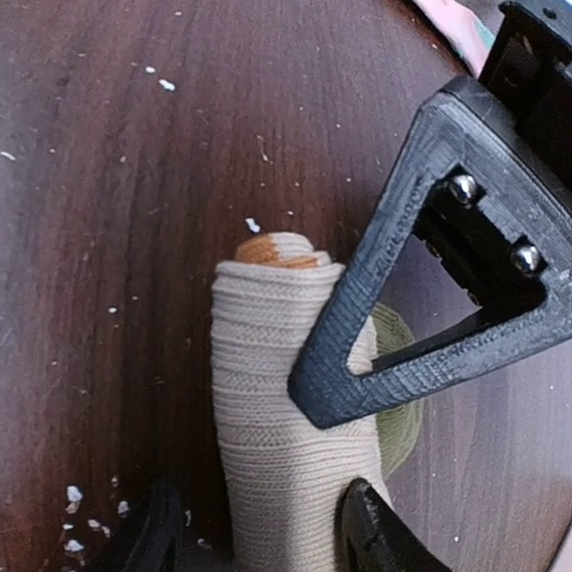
camera view, up or down, to get the fingers pointed at the beige sock seen at column 288, row 469
Up
